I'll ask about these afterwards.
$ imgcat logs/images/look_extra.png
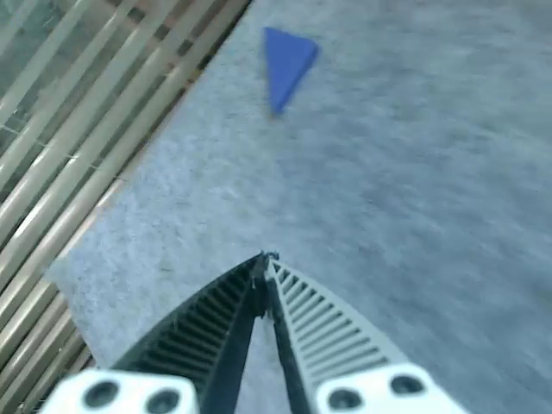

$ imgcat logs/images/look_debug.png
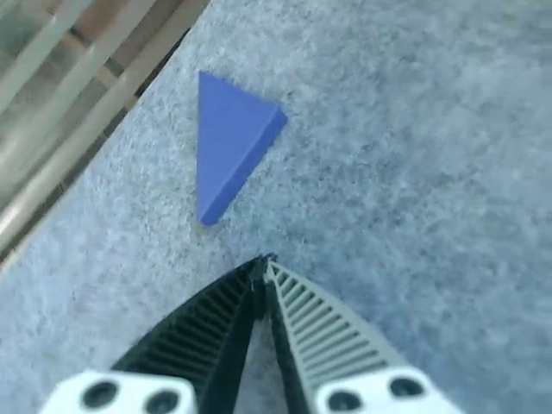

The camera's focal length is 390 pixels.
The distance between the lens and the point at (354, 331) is 9cm.
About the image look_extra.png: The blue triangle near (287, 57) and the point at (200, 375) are 23cm apart.
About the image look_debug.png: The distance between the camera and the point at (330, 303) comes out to 10cm.
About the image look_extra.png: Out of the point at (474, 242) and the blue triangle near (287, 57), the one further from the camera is the blue triangle near (287, 57).
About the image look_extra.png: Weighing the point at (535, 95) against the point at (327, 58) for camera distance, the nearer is the point at (535, 95).
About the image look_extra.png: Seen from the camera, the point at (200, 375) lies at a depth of 8cm.
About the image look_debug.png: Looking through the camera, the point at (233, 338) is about 10cm away.
